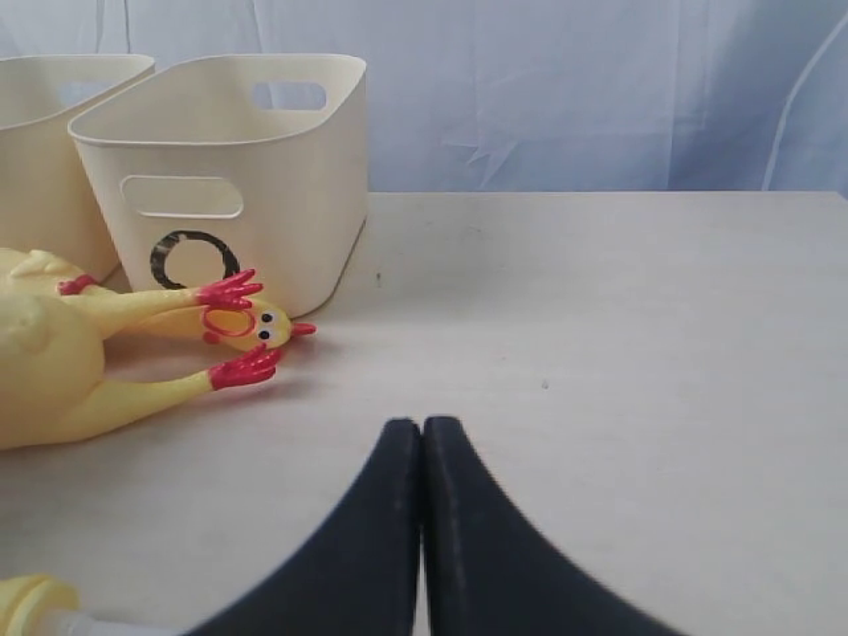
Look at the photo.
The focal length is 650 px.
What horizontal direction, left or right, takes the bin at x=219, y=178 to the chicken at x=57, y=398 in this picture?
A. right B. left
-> B. left
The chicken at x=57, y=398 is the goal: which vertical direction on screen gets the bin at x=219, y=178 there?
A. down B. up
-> A. down
